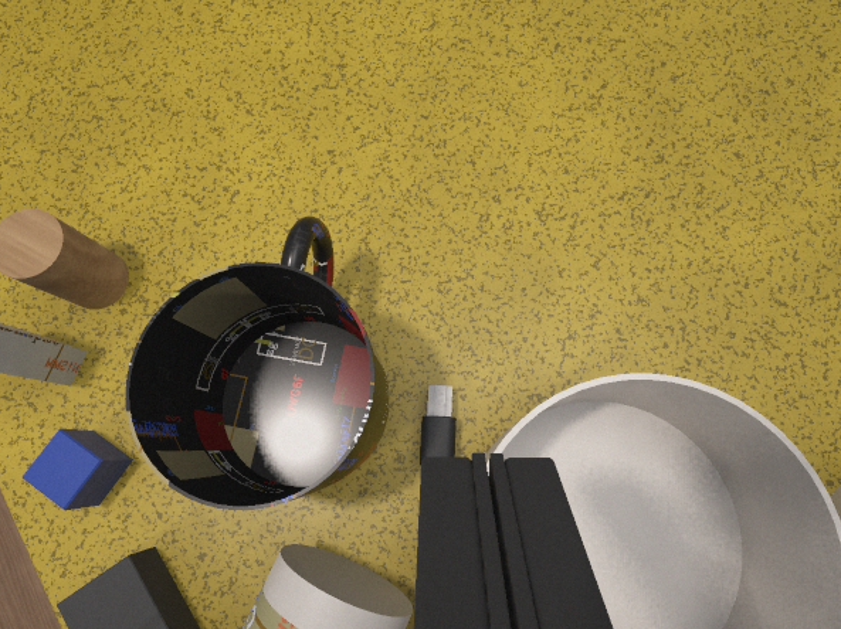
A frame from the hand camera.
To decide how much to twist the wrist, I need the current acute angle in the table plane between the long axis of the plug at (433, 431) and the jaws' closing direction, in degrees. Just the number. 87
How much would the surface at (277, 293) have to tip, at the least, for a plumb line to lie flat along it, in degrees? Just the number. 1
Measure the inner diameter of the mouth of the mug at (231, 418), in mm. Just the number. 86
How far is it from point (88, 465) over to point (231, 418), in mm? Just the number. 63
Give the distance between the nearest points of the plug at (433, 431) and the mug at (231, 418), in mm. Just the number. 17
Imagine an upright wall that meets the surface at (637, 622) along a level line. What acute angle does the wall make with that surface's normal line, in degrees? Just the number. 0
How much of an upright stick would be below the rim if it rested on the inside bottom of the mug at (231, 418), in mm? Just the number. 78
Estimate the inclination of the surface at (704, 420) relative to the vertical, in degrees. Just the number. 2
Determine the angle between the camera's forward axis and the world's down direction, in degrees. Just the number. 15
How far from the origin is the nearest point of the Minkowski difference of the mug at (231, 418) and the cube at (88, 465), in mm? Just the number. 45
